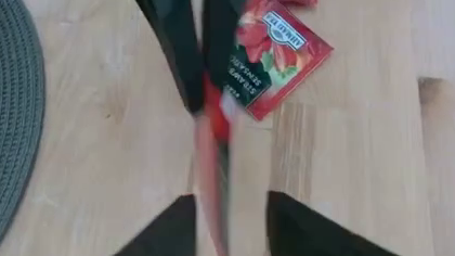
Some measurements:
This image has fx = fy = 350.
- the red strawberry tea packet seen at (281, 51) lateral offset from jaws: Right by 0.045m
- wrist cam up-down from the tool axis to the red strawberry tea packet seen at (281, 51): Up by 0.031m
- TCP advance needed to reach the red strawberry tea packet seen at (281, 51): 0.139m
